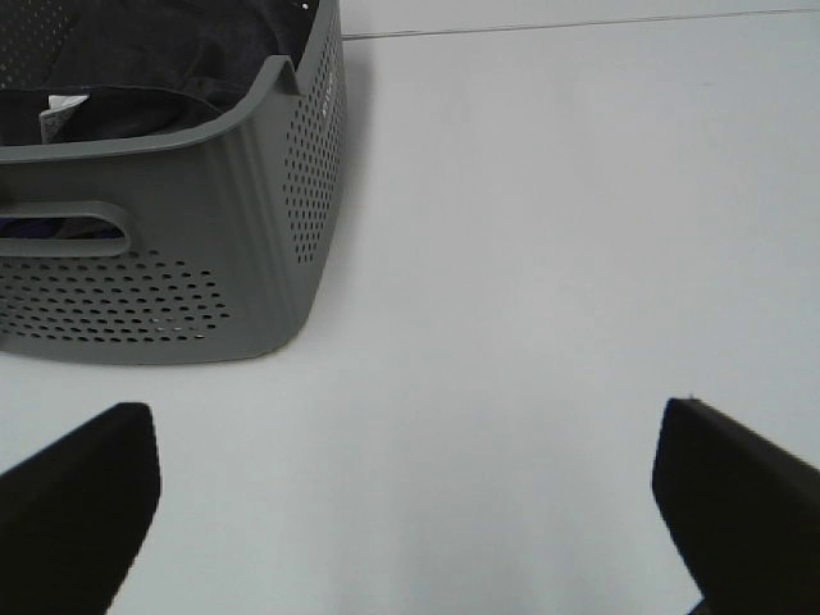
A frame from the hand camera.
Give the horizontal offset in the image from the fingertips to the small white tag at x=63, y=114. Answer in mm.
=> 209 millimeters left.
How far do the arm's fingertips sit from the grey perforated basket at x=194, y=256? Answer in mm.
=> About 246 millimeters.
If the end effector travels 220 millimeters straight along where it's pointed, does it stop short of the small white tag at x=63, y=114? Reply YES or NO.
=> YES.
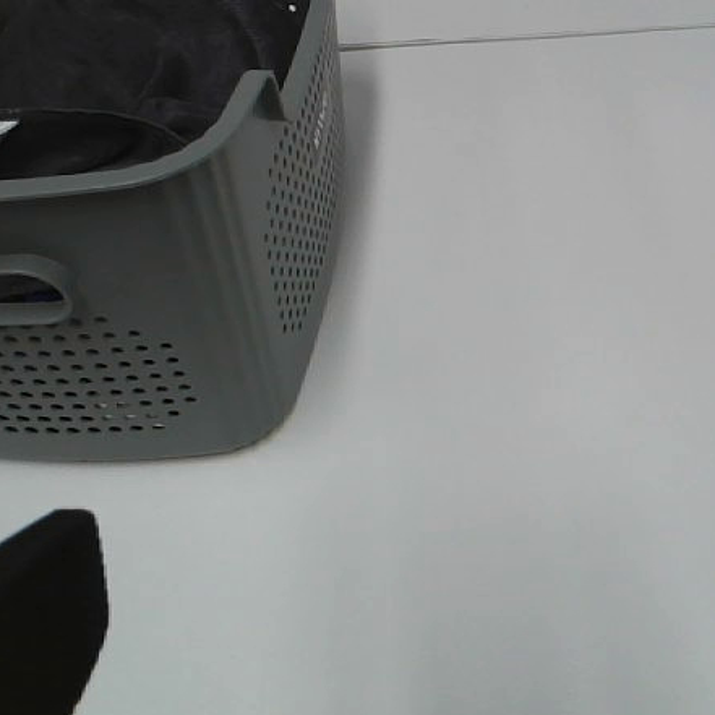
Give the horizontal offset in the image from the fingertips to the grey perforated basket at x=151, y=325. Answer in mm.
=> 109 millimeters left.
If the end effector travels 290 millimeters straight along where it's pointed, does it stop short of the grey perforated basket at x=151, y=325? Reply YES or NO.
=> NO.
